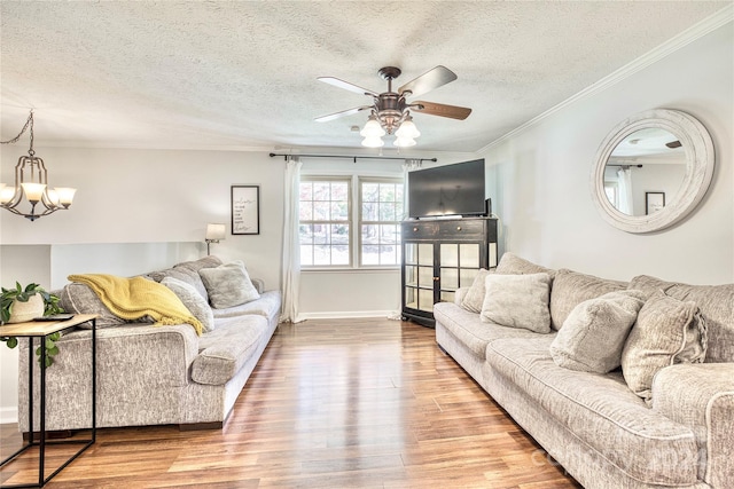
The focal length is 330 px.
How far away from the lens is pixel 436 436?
6.22ft

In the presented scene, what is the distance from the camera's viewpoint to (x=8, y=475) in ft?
5.24

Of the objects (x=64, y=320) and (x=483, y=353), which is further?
(x=483, y=353)

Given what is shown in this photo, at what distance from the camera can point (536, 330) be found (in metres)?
2.46

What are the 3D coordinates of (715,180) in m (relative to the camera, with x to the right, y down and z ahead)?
(2.04, -0.38, 1.91)

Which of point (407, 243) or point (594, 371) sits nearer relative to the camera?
point (594, 371)

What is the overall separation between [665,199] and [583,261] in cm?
91

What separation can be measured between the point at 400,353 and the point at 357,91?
244 cm

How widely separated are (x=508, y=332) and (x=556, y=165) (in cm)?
189

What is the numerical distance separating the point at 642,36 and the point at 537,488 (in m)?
2.67

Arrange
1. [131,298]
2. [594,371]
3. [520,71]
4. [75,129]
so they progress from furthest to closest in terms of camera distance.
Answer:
[75,129], [520,71], [131,298], [594,371]

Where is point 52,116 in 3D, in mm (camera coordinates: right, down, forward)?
(-3255, -1328, 3377)

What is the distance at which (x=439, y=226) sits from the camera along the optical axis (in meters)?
4.17

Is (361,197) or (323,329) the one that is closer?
(323,329)

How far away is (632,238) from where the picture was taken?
8.06 ft

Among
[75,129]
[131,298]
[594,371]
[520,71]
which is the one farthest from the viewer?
[75,129]

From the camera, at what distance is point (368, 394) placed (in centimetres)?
240

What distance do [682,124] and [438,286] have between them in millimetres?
2728

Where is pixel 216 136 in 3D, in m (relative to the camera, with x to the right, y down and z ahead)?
(-1.91, -1.36, 4.13)

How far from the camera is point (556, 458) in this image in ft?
5.19

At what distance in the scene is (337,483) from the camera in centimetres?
154

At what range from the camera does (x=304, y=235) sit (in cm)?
485

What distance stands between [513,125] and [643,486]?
352 cm
